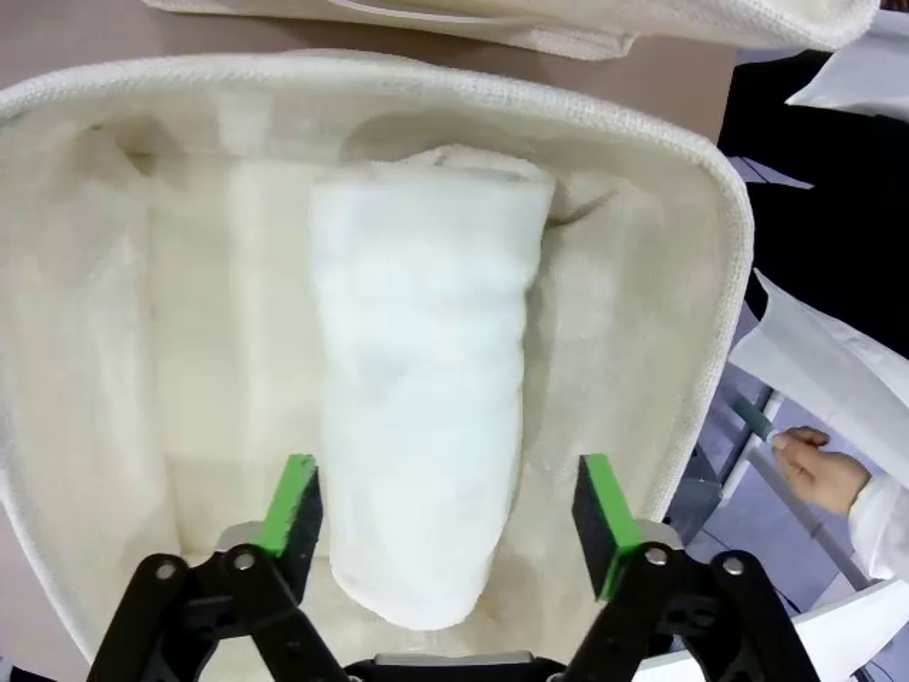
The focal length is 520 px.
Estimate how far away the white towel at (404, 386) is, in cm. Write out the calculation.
True size ≈ 7.4 cm
Edge pixels: (325, 376), (521, 401)
Size in pixels = √((521 − 325)² + (401 − 376)²) = 198 px
Distance from the camera = focal length × true size ÷ size in pixels = 520 × 7.4 ÷ 198 = 19.4 cm
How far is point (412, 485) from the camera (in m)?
0.195
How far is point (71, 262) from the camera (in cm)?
15.1
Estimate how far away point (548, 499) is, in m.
0.247
